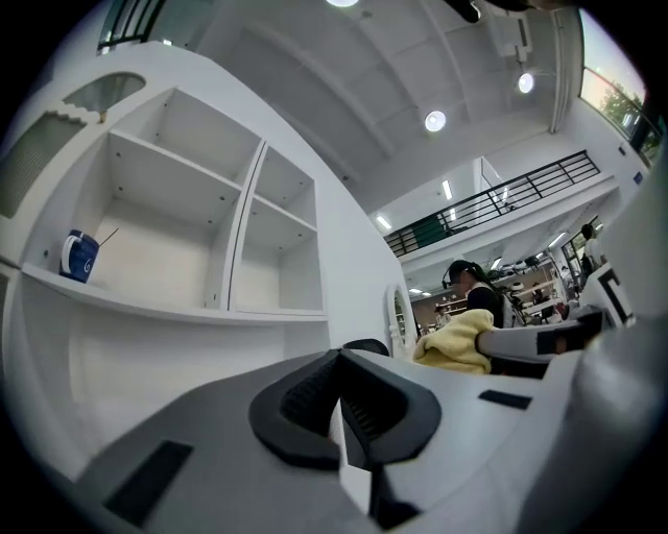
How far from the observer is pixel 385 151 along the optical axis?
12.347 ft

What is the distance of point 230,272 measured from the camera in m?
0.283

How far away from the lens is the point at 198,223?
16.53 inches

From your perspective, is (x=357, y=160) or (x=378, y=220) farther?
(x=378, y=220)

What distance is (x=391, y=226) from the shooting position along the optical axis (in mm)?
4920

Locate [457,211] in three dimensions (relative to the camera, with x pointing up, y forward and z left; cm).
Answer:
(154.0, 345.8, -326.6)

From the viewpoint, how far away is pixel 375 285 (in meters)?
1.386

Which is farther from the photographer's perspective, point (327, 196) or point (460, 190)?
point (460, 190)

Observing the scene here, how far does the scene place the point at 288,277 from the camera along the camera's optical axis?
61.2 cm

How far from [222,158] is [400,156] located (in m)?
5.020

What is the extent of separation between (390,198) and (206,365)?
4952 mm

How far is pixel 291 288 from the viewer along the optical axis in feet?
1.915

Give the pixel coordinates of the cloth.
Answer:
[458, 342]

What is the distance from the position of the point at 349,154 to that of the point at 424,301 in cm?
581.3

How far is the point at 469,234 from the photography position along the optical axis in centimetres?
292.4

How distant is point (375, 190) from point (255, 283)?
4884 millimetres

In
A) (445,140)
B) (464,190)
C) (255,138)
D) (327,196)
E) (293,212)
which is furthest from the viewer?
(464,190)

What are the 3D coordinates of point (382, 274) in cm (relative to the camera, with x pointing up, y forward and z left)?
(-6.8, 161.4, -49.2)
